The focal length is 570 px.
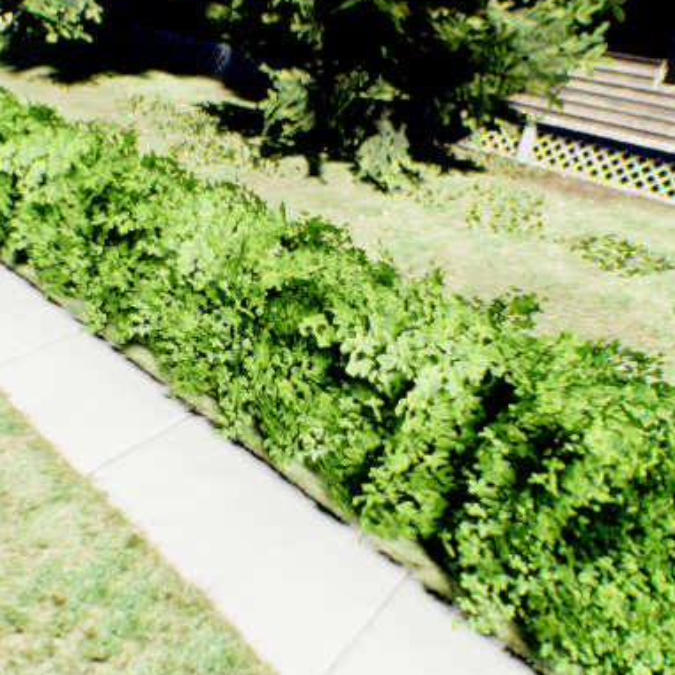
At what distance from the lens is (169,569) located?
3674 millimetres

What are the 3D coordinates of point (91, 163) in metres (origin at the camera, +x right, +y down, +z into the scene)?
(-2.26, -1.59, 4.91)

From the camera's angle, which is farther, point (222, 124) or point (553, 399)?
point (222, 124)

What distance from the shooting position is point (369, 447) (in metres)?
4.04

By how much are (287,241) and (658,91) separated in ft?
34.5

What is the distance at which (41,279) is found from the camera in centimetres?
642

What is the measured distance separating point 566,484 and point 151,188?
14.2 ft

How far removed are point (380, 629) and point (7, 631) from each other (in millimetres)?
2284

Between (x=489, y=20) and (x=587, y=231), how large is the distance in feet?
12.9

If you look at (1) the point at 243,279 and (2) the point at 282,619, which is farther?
(1) the point at 243,279

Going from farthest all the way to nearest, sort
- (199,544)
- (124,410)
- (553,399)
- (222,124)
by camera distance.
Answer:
(222,124), (124,410), (199,544), (553,399)

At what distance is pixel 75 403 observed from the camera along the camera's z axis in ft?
15.8

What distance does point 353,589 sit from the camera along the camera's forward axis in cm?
386

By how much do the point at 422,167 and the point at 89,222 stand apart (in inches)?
355

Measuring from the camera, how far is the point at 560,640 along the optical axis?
138 inches

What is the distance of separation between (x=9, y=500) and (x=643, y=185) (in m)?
13.3

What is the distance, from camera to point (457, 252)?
30.1ft

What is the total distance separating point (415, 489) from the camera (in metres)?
3.97

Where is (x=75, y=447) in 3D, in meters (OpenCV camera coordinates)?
(-2.17, 0.90, 4.39)

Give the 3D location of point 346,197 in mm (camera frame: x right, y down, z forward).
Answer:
(86, -2576, 10589)

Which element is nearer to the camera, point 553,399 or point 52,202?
point 553,399

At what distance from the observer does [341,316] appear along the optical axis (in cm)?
365

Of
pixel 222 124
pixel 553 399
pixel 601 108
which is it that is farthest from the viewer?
pixel 222 124
